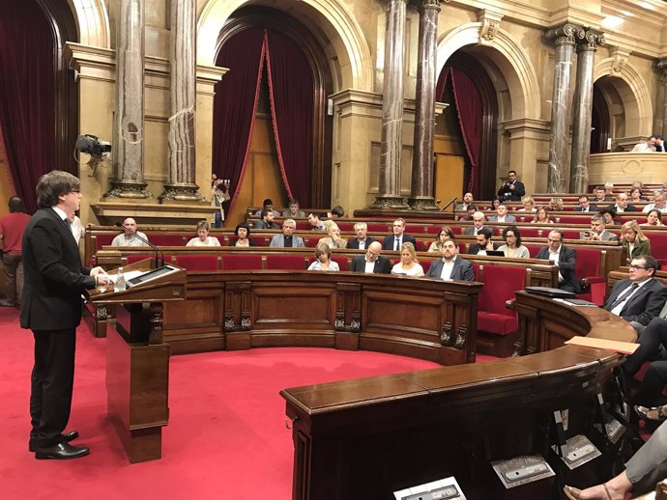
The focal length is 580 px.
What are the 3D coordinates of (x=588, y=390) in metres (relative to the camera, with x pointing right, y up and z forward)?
(0.93, -0.51, 2.10)

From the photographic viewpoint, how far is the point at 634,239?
6.17 metres

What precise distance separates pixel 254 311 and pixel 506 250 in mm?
2856

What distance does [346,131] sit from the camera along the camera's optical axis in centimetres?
1165

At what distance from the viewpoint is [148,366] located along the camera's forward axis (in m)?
2.90

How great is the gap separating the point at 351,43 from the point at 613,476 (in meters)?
10.3

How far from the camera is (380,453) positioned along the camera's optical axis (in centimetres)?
163

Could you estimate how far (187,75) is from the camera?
28.9ft

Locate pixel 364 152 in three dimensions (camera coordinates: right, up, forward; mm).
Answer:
(632, 1975, 11648)

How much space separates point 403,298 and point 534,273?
3.87ft

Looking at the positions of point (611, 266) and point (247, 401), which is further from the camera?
point (611, 266)

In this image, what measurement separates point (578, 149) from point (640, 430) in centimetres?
1201

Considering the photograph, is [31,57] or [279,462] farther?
[31,57]

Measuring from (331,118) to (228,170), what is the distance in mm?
2479

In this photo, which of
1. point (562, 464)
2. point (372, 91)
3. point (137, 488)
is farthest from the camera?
point (372, 91)

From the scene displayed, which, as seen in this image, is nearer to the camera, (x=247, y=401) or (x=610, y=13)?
(x=247, y=401)

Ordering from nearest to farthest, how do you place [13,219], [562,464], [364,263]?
[562,464]
[364,263]
[13,219]

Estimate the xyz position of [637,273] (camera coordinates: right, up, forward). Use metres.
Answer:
(2.16, -0.17, 4.11)

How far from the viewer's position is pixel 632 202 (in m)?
10.7

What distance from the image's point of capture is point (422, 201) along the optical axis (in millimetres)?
11398

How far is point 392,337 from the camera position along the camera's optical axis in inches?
210

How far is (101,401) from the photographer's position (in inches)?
148

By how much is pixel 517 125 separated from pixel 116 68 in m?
9.52
